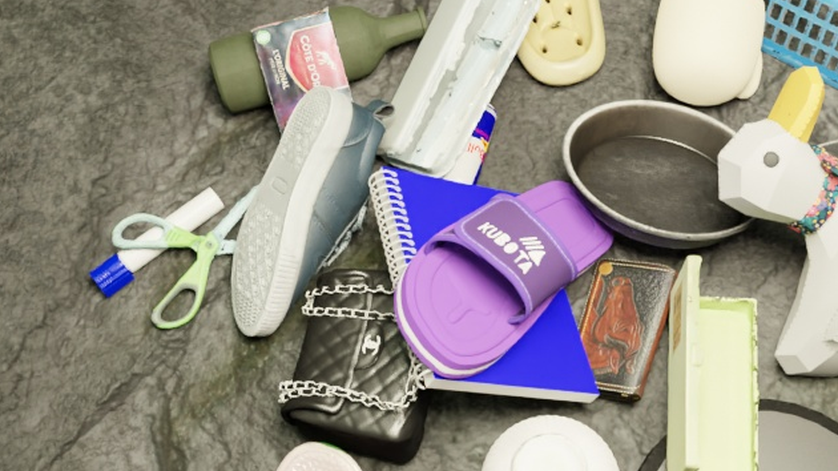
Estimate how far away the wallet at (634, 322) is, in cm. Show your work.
Opposite edges: (642, 261), (603, 393)
True size across the line of sight ≈ 11.8 cm
Size in the image = √((642 - 603)² + (393 - 261)²) = 138 px
Focal length ≈ 1220 px
Distance = focal length × true size / size in the image = 1220 × 11.8 / 138 = 104.3 cm
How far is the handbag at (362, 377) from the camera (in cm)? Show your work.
Opposite edges: (355, 268), (355, 454)
True size across the line of sight ≈ 15.4 cm
Size in the image = 454 - 268 = 186 px
Distance = focal length × true size / size in the image = 1220 × 15.4 / 186 = 101.0 cm
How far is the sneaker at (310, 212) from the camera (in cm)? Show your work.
Opposite edges: (352, 98), (239, 331)
True size across the line of sight ≈ 22.9 cm
Size in the image = √((352 - 239)² + (331 - 98)²) = 259 px
Distance = focal length × true size / size in the image = 1220 × 22.9 / 259 = 107.9 cm
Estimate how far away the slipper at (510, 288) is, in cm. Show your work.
Opposite edges: (408, 343), (583, 202)
True size across the line of sight ≈ 18.2 cm
Size in the image = √((583 - 408)² + (343 - 202)²) = 225 px
Distance = focal length × true size / size in the image = 1220 × 18.2 / 225 = 98.7 cm
